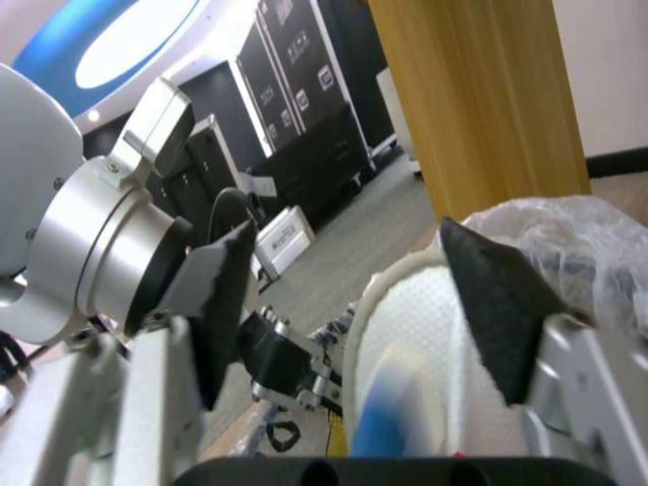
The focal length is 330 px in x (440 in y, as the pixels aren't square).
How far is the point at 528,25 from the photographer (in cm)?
44.1

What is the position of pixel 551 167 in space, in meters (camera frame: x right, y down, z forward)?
(0.327, -0.082, 0.469)

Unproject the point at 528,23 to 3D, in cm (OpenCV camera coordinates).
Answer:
(27.7, -22.4, 44.2)

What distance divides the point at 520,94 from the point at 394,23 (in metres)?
0.197

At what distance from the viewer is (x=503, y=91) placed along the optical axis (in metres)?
0.423

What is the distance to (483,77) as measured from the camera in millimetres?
407

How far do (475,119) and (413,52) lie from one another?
104 mm

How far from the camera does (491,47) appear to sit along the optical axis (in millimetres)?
411

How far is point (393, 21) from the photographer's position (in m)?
0.371

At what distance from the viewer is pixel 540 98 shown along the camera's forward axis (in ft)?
1.492

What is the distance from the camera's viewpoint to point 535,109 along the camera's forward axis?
1.476 feet

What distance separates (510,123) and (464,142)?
0.085 meters

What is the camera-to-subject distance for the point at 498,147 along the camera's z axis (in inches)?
16.59

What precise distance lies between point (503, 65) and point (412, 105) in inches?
5.82

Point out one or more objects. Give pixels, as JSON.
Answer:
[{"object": "white slipper", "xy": [412, 316]}]
